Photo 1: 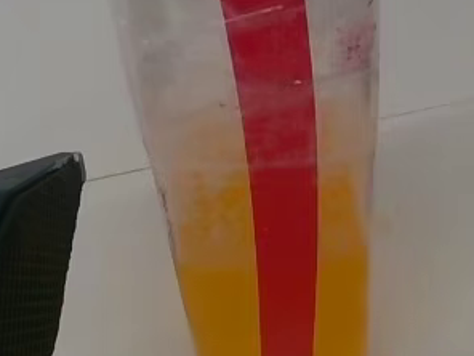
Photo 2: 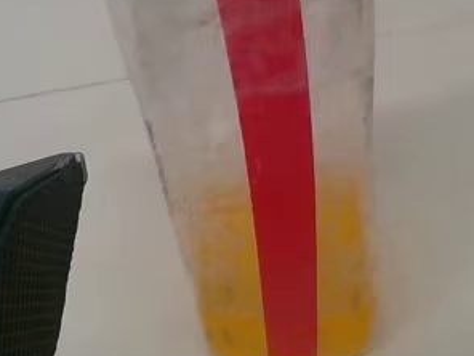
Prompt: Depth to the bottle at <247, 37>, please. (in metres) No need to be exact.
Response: 0.11

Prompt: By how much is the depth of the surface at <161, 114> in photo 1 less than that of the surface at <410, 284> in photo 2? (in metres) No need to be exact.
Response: 0.04

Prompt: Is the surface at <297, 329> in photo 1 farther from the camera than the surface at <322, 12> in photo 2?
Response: yes

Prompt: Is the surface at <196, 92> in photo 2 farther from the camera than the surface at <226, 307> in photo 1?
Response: no

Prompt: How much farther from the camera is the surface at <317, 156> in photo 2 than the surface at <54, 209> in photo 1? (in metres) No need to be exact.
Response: 0.04

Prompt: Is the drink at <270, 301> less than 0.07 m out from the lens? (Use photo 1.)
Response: no

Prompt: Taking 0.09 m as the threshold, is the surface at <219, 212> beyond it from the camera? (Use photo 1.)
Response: yes

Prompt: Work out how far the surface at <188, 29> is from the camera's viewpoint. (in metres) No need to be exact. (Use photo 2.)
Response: 0.11

